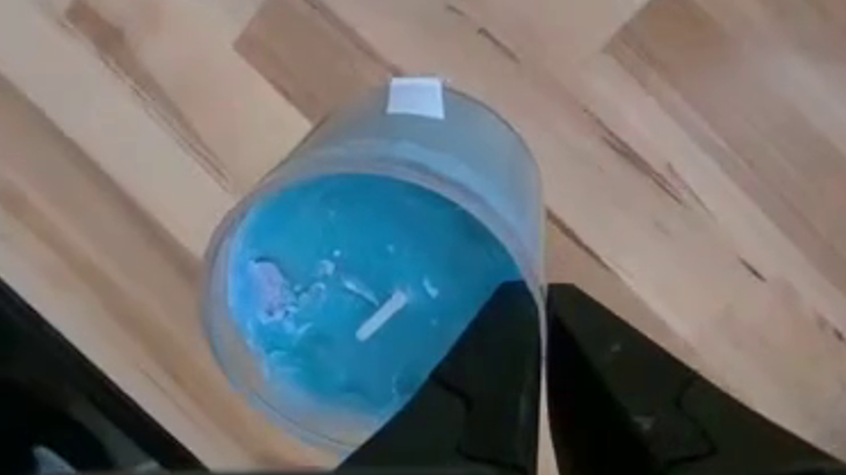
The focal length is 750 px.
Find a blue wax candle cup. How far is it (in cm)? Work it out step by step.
Position in the image: (365, 263)
Endpoints: (263, 377), (430, 193)
Apparent span = sqrt((430 - 263)**2 + (377 - 193)**2) = 248 px
Physical span ~ 3.8 cm
Depth = focal length * physical span / apparent span = 750 * 3.8 / 248 = 11.5 cm
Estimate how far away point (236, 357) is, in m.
0.110
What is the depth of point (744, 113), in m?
0.256
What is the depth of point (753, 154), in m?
0.261
